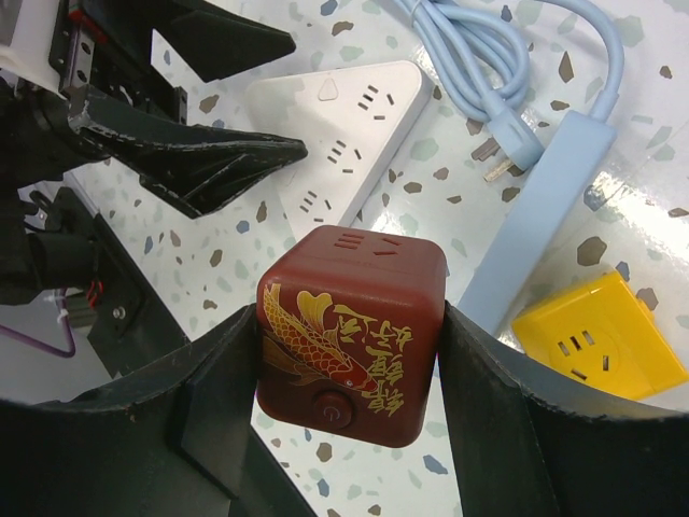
Question: If the white power strip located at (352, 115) drifted to the left in the image, would it gain clearance from the yellow cube adapter?
Answer: Yes.

Question: Moving a pointer rightward across the image, is the dark red cube located at (350, 304) reached after the yellow cube adapter?
Answer: No.

Question: Suppose a depth sensor's output is colored so far things are bright and near things are dark. Which of the dark red cube located at (350, 304) or the white power strip shows up brighter?
Answer: The white power strip.

Question: Suppose the wrist-camera picture is spun 180 degrees. Of the yellow cube adapter or the white power strip, which ends up closer to the image's top?
Answer: The yellow cube adapter.

